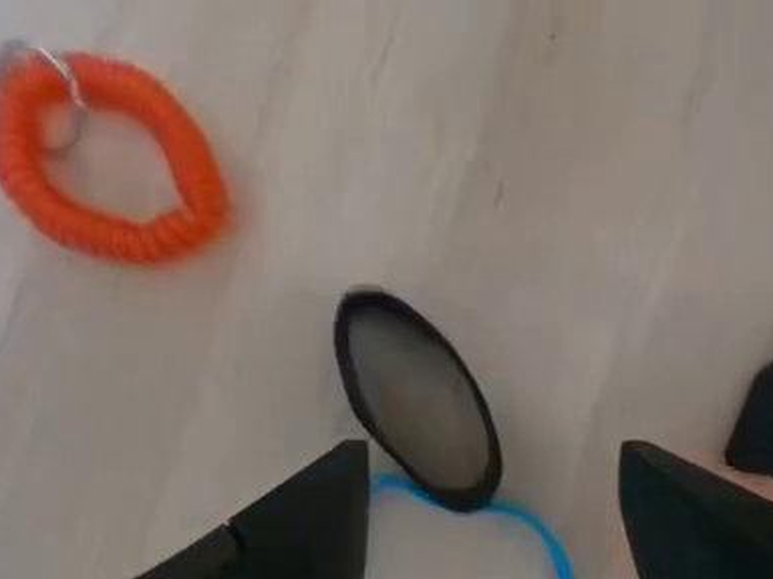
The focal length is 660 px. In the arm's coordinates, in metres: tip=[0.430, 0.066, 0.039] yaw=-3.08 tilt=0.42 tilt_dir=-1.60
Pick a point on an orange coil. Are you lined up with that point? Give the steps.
Orange coil: at (119, 240)
Where the gripper would land: (479, 448)
Error right in the picture ≈ -0.082 m
Error up in the picture ≈ 0.047 m
Picture right, in the arm's axes = (cos(yaw), sin(yaw)) = (cos(-3.08), sin(-3.08)) = (-0.998, -0.062)
Picture up, in the arm's axes = (-sin(yaw), cos(yaw)) = (0.062, -0.998)
Move = error right × picture right + error up × picture up = -0.082 × (-0.998, -0.062) + 0.047 × (0.062, -0.998) = (0.085, -0.042) m
Goal = tip + move = (0.430, 0.066) + (0.085, -0.042) = (0.515, 0.024) m
Length of the move = √(0.085² + (-0.042)²) = 0.095 m
Lined up (within 0.02 m)? 0.095 ≥ 0.02, so no
